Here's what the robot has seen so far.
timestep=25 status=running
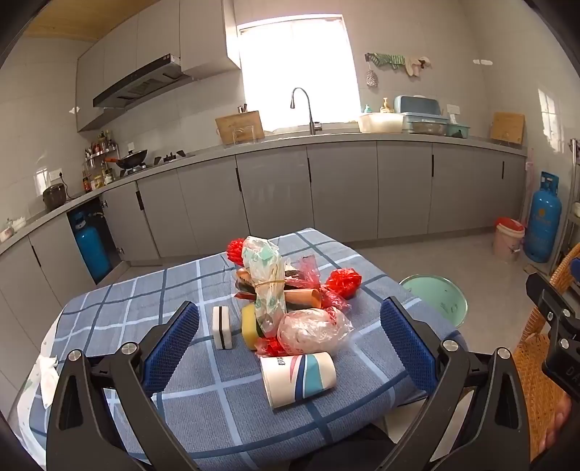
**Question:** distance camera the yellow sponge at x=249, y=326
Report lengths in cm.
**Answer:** 31 centimetres

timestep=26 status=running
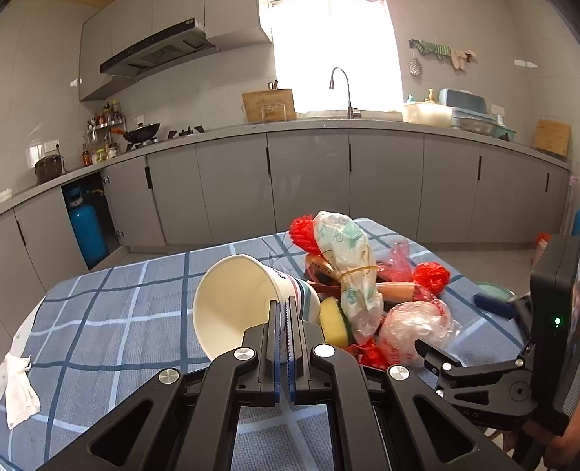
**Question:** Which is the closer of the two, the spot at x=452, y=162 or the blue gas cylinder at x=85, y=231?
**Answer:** the spot at x=452, y=162

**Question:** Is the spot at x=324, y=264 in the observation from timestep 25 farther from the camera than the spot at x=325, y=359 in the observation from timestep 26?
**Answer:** yes

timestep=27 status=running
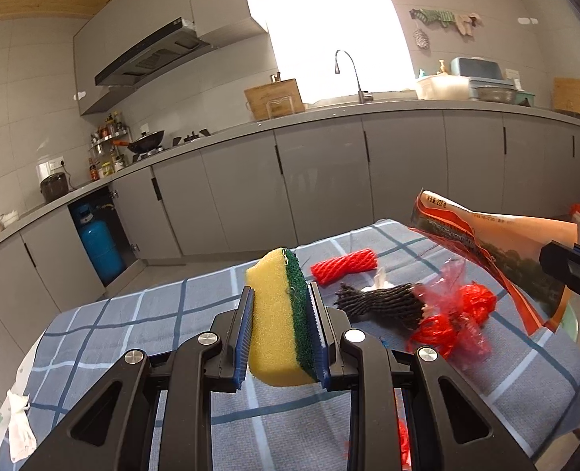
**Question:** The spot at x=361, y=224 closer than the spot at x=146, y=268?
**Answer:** yes

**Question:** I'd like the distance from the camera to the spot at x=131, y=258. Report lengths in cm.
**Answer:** 170 centimetres

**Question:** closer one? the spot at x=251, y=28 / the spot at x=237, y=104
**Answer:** the spot at x=251, y=28

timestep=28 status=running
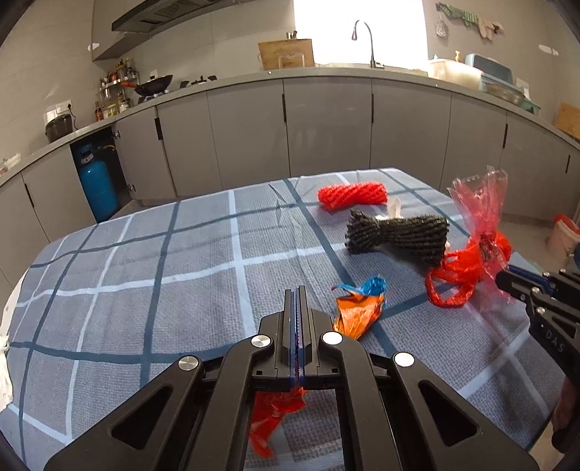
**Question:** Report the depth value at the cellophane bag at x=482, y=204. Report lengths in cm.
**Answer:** 14 centimetres

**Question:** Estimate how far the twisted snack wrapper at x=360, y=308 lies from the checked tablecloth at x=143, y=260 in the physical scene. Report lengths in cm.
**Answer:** 28 centimetres

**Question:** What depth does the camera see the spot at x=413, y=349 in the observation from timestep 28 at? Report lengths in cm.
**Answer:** 16 centimetres

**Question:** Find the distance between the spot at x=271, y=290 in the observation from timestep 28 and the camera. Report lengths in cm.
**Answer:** 22 centimetres

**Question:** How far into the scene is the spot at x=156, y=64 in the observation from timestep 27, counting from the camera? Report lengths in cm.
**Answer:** 140 centimetres

